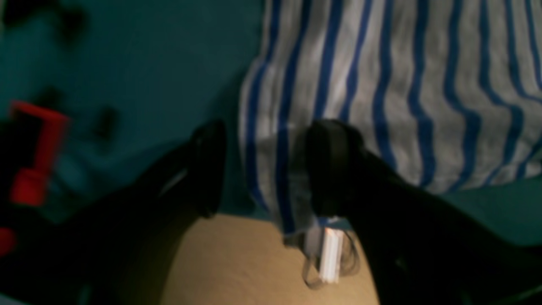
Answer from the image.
Find the distance between point <218, 104> and the camera. In cm, please. Round it.
=> 13 centimeters
I'd like the distance from the camera to point <520, 209>. In cm, please. Round it.
=> 13 centimeters
I'd like the distance from the camera to point <524, 240>. In cm, please. Round it.
=> 13 centimeters
Give me the direct distance from point <282, 67> to point <520, 209>. In cm, please. Round it.
=> 15 centimeters
